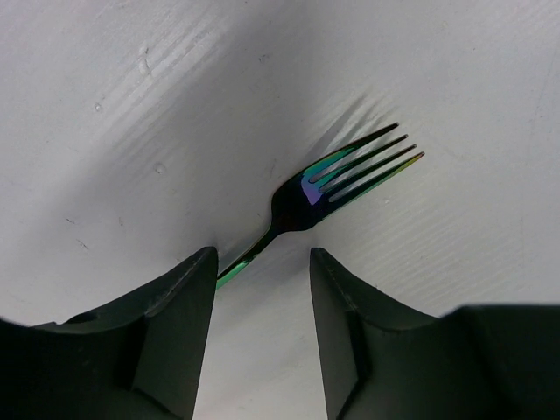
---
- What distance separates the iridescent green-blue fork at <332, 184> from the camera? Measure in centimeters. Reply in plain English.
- Around 13.4 centimeters.
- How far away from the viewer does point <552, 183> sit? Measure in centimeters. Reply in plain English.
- Somewhere near 14.0 centimeters.
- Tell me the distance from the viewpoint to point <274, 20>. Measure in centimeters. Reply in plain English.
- Roughly 10.8 centimeters.
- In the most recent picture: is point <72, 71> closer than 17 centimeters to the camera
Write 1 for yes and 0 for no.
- 1
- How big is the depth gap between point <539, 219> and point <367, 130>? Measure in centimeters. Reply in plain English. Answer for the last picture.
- 2.2 centimeters more distance.
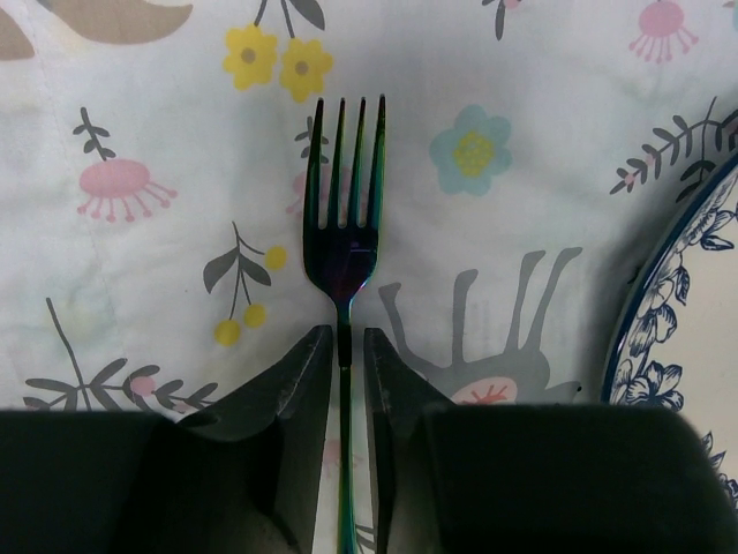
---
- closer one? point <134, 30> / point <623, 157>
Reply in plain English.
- Should be point <134, 30>.
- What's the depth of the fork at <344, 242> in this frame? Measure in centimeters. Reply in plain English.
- It's roughly 13.3 centimeters from the lens.
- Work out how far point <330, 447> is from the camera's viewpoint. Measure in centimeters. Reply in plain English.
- Point <330, 447> sits about 16.2 centimeters away.
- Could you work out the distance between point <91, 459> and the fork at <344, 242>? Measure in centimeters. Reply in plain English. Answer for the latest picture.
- Somewhere around 10.4 centimeters.
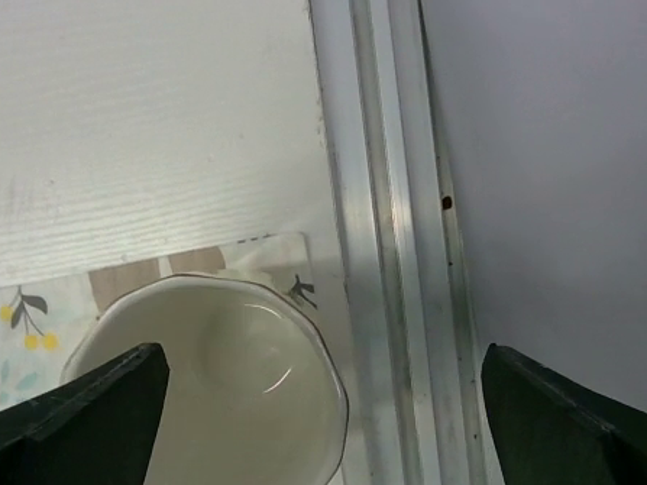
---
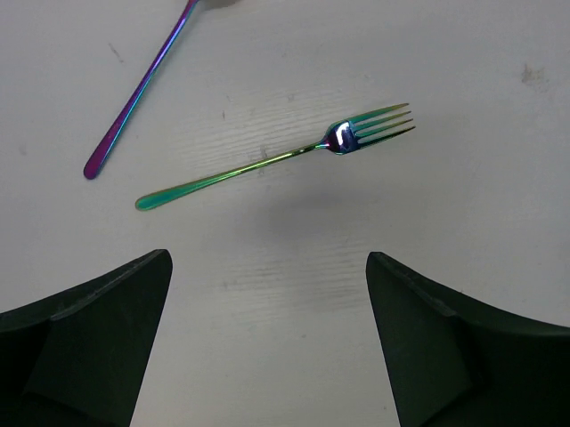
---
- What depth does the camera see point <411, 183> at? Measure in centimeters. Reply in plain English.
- I'd say 25.4 centimeters.
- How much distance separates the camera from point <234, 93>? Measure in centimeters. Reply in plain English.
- Maybe 25.2 centimeters.
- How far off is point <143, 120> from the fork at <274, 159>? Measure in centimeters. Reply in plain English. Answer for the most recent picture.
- 10.3 centimeters
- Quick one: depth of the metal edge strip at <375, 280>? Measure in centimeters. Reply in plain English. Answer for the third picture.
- Somewhere near 27.4 centimeters.
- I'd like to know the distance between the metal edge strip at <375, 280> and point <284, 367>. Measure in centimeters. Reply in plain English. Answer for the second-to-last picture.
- The distance is about 6.0 centimeters.
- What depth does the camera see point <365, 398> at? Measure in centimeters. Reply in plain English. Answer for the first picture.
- About 6.8 centimeters from the camera.
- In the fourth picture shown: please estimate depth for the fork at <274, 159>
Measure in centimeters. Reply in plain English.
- That's 25.7 centimeters.
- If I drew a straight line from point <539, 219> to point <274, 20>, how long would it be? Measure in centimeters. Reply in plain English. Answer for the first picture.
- Estimated: 13.8 centimeters.
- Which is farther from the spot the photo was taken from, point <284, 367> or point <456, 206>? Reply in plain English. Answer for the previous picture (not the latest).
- That's point <456, 206>.
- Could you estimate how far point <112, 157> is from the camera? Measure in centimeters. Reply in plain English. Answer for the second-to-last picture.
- 27.1 centimeters.
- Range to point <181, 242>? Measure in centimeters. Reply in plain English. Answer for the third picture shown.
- Somewhere near 27.1 centimeters.
